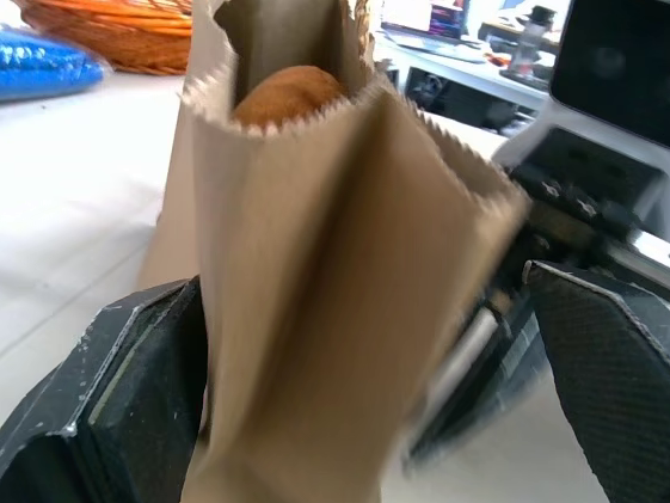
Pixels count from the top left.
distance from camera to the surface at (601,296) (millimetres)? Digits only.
75
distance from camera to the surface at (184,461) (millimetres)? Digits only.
72
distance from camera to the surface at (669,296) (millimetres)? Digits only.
122
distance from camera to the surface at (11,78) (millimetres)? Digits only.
359
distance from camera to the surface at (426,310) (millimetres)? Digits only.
74
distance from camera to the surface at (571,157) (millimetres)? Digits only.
142
